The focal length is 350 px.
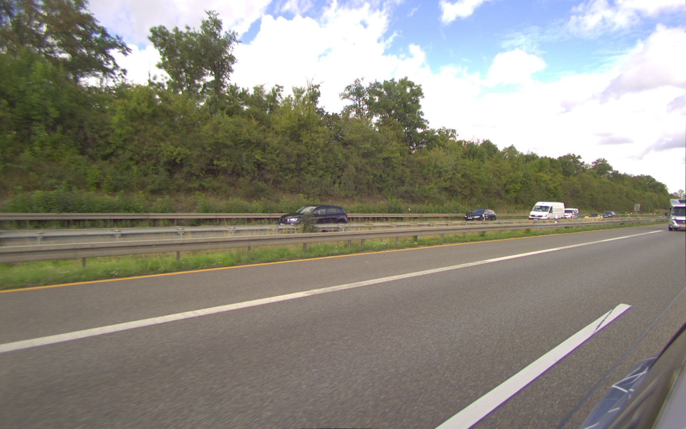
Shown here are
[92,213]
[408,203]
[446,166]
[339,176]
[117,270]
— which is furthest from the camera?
[446,166]

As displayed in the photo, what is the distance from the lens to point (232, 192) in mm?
26254

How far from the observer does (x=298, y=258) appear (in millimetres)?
10953

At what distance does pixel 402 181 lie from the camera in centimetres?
4079

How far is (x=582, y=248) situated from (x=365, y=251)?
8730 millimetres

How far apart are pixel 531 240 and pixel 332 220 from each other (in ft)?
34.2

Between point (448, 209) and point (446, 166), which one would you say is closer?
point (448, 209)

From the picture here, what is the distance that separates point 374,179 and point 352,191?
3.93 metres

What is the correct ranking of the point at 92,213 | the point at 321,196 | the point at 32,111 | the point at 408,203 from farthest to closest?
the point at 408,203, the point at 321,196, the point at 32,111, the point at 92,213

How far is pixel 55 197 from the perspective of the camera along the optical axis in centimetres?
1802

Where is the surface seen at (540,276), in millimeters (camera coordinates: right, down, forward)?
(4595, 1445, 8073)

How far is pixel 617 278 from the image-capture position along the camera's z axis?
793 centimetres

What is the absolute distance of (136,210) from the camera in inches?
799

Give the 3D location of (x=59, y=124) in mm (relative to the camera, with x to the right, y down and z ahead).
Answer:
(-17146, -5106, 21836)

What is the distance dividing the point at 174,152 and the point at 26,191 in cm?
807

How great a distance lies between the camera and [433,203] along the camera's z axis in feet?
130

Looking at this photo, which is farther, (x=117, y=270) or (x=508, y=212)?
(x=508, y=212)

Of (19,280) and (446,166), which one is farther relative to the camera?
(446,166)

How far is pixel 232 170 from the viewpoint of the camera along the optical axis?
28.9m

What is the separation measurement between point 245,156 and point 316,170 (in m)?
7.58

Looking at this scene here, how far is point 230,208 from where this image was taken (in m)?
24.2

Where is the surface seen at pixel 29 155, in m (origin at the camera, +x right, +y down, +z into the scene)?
(-17.20, -2.92, 19.71)

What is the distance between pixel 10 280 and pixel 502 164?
63.9 m
